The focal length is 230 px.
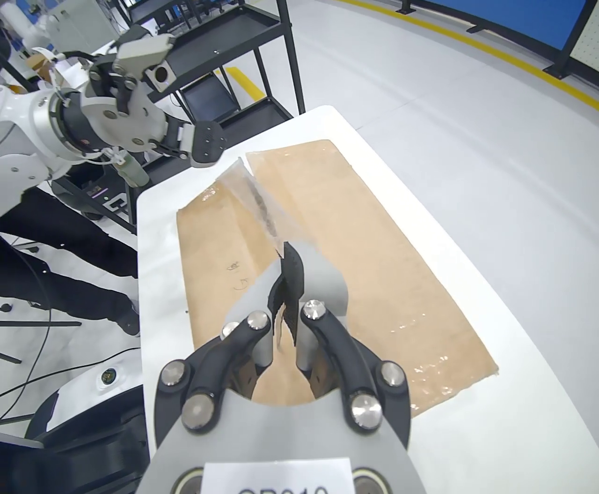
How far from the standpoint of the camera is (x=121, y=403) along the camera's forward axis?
0.560 m

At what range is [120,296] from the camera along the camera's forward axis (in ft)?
3.131

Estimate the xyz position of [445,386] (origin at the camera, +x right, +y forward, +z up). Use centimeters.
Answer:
(11.2, 15.8, -10.5)

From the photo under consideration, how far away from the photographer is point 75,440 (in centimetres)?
51.9

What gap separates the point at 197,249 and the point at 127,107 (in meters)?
0.156

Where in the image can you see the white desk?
(158, 243)

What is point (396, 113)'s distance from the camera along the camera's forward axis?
1.363 meters

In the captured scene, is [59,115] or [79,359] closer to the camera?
[59,115]

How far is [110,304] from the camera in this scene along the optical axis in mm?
897

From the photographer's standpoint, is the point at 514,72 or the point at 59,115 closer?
the point at 59,115

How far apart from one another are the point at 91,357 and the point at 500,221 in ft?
6.206

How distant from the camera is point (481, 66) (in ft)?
4.696

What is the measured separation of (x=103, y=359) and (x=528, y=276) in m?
1.780

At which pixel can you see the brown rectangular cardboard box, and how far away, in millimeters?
[366,262], 212 millimeters

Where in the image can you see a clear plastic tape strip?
(261, 205)

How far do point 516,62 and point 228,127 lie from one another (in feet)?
6.800

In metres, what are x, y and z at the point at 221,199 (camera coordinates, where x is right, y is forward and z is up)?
(-0.090, 0.286, 0.055)

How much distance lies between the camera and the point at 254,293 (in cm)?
9.9

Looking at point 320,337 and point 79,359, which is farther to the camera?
point 79,359

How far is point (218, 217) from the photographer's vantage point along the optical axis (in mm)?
274
